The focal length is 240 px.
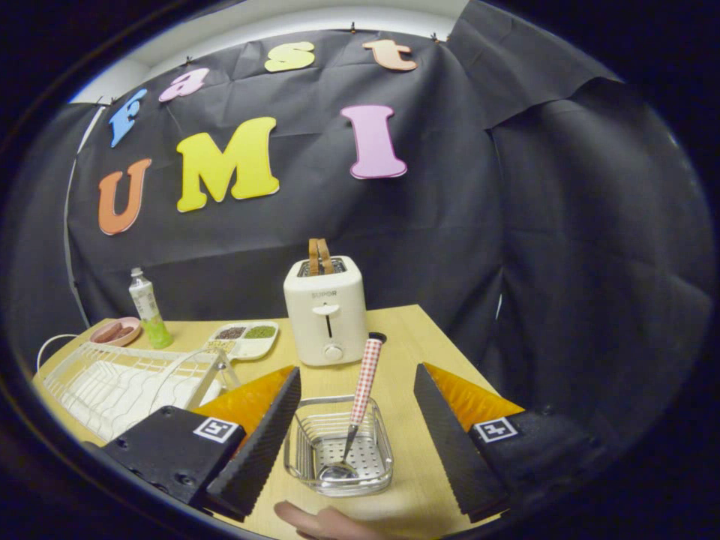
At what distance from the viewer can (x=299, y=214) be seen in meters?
0.649

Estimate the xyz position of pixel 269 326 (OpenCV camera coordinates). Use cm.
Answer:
(-21.4, 15.3, 53.1)

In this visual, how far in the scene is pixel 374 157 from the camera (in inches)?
25.19

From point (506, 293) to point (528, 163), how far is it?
512 mm

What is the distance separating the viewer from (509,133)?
0.543 metres

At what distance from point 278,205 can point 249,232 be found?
0.401 ft

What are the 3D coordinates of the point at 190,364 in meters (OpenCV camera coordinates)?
(-0.331, 0.207, 0.348)

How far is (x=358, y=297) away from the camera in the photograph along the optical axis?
0.350m

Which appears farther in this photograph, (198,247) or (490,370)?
(490,370)

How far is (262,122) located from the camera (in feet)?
1.862

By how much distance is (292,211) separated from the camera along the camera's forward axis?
0.644 m

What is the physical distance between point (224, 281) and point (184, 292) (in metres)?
0.170

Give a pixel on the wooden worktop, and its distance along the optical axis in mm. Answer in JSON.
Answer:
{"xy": [411, 352], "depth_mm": 396}

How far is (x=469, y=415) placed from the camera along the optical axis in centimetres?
7.7

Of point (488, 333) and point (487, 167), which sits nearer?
point (487, 167)

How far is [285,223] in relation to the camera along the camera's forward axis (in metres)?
0.648

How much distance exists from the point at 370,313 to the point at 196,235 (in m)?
0.585

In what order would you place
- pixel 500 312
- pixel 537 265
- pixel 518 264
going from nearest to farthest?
pixel 537 265, pixel 518 264, pixel 500 312
